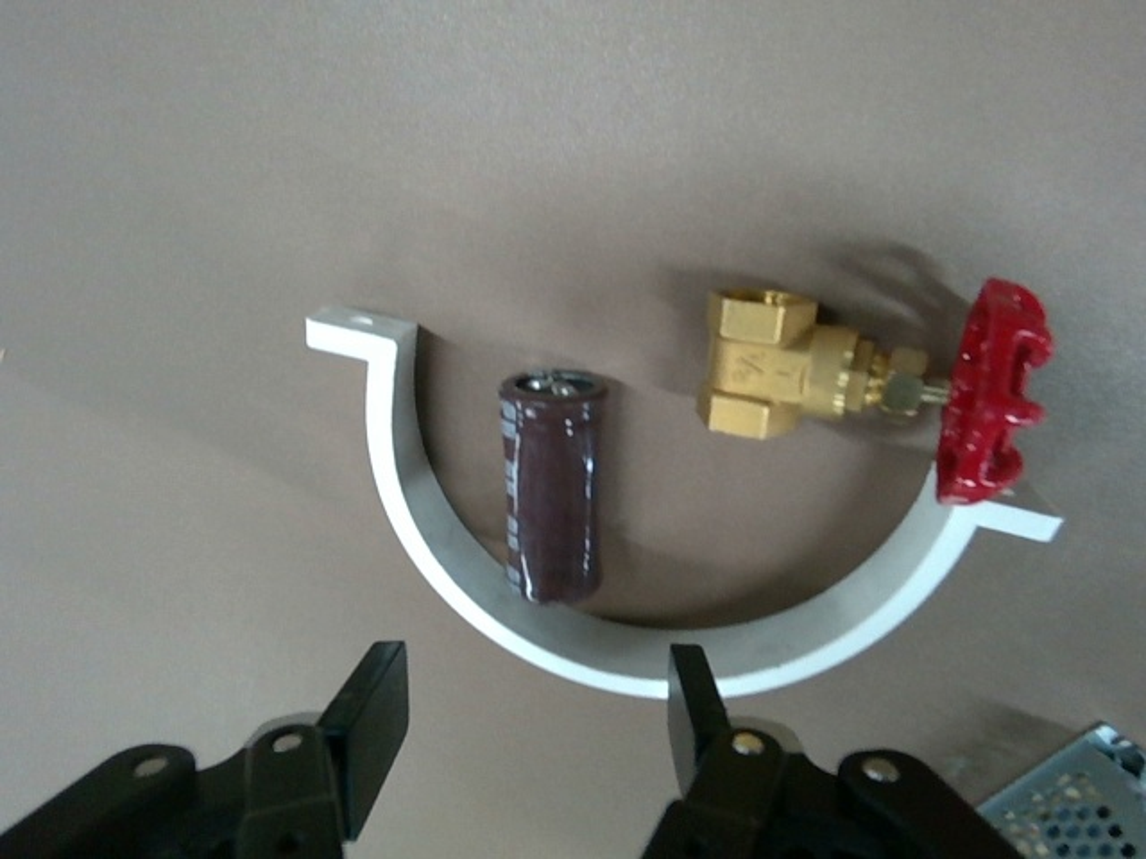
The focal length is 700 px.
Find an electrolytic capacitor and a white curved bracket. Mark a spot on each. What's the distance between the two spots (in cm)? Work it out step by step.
Electrolytic capacitor: pixel (552, 484), depth ≈ 18.6 cm
White curved bracket: pixel (432, 537), depth ≈ 20.5 cm
Offset across the image ≈ 4.0 cm
Depth offset = 20.5 − 18.6 = 1.9 cm
Total distance = √(offset across the image² + depth offset²) = √(4.0² + 1.9²) = 4.4 cm
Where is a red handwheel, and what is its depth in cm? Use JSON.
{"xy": [989, 394], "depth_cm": 13.8}
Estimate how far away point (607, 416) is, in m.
0.204
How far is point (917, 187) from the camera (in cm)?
16.8
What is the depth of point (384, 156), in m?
0.187
